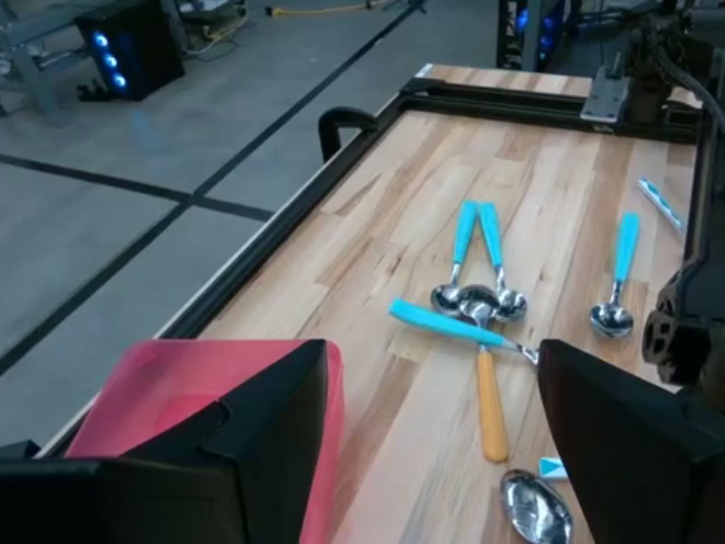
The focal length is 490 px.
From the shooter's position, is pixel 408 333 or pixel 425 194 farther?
pixel 425 194

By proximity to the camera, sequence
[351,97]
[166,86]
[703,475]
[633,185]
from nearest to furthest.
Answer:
[703,475]
[633,185]
[351,97]
[166,86]

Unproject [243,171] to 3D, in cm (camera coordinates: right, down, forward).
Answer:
(-56.9, -48.4, 239.2)

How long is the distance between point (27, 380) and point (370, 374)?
1.62 m

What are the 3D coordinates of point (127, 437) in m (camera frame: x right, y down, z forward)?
(-0.191, 0.135, 0.406)

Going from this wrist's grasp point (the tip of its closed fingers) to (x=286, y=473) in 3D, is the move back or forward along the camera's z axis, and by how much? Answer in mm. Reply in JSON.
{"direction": "back", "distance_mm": 32}

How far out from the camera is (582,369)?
3.37 inches

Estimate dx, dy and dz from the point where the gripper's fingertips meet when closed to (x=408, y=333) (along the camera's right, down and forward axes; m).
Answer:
(0.029, 0.039, 0.366)

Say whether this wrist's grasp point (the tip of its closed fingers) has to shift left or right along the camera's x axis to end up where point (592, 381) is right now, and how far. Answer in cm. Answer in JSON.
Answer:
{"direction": "right", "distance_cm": 2.3}

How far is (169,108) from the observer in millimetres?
3051

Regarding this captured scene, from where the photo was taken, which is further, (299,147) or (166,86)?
(166,86)

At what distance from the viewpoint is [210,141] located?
2671mm

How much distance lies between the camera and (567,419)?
0.09 meters

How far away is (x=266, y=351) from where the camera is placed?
402 mm

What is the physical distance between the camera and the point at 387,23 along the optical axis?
3710 mm

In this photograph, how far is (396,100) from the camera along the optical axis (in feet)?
2.65

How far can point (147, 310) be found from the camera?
178.2 centimetres

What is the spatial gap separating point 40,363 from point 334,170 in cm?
148.5

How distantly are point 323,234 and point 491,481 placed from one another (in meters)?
0.35

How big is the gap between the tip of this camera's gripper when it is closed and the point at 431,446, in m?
0.31

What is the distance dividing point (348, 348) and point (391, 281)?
0.10m

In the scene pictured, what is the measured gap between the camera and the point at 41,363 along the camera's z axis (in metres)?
1.66

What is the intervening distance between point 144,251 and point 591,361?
2162 mm

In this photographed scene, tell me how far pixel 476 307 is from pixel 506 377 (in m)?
0.07

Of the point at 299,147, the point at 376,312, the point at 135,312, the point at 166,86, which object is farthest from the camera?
the point at 166,86

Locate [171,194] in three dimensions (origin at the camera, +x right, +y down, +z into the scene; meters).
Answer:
(-0.892, -0.364, 2.336)

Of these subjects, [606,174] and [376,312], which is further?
[606,174]
